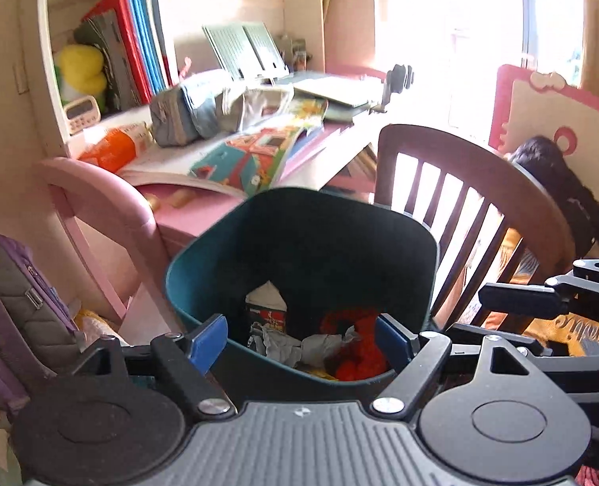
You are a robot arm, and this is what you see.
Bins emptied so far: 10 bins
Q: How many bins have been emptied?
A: 10 bins
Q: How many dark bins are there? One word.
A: One
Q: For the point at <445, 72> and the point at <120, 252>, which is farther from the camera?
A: The point at <445, 72>, it's more distant.
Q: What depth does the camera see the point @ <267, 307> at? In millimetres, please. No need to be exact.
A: Depth: 366 mm.
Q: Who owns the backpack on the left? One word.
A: Unknown
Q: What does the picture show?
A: A gripper holds a dark bin with some trash inside, in front of a cluttered desk and chairs.
